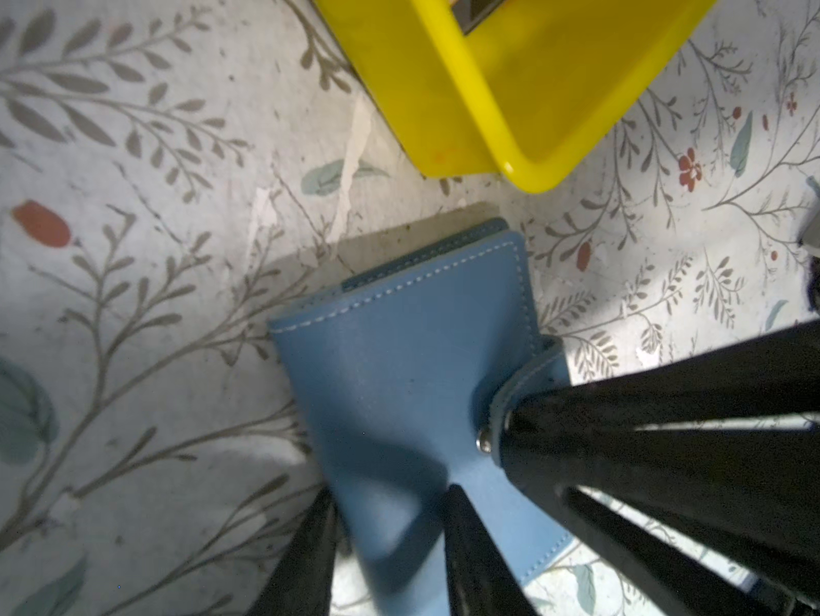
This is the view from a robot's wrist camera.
How far is it, along the gripper's heading, from the fingertips to the yellow tray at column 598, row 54? Roughly is fine. Answer: 4 cm.
For the yellow tray, what's the left/right correction for the gripper? Roughly is fine. Answer: Right by 5 cm.
In the tool frame, what's the up-or-down component of the offset to the yellow tray from the tool axis? Roughly is fine. Answer: Up by 10 cm.
